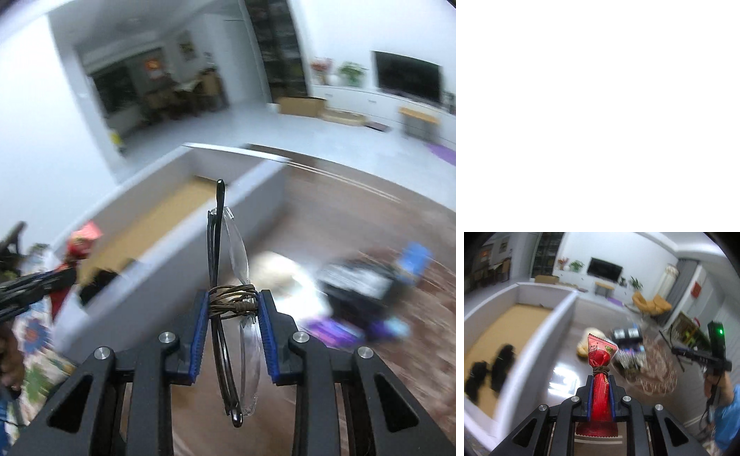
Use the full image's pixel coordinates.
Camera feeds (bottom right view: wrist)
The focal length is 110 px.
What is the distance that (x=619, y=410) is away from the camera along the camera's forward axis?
68 millimetres

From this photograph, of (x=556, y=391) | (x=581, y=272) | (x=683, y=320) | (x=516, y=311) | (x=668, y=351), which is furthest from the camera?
(x=581, y=272)

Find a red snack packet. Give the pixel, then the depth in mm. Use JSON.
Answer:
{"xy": [600, 352], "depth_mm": 126}

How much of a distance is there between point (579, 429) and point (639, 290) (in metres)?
3.272

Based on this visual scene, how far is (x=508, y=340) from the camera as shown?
228 millimetres

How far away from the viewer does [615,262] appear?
207.8 centimetres

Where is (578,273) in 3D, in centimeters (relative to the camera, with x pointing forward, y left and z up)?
(228.9, 56.5, 213.3)

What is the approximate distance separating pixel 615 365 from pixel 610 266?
2.975m

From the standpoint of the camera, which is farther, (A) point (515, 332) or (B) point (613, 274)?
(B) point (613, 274)

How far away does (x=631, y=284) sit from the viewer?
2455 mm

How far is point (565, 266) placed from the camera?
2.133 m

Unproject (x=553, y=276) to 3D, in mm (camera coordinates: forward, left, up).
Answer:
(1996, 1156, 1869)

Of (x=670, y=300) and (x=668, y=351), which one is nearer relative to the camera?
(x=668, y=351)

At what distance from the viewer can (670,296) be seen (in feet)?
6.873

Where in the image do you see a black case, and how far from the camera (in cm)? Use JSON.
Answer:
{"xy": [627, 334], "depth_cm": 36.7}

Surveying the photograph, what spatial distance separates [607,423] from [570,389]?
0.171 metres

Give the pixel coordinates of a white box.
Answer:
(536, 339)

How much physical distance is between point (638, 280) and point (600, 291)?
114.0 cm

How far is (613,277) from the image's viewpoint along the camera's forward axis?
2385 millimetres

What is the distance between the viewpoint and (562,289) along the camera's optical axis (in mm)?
350
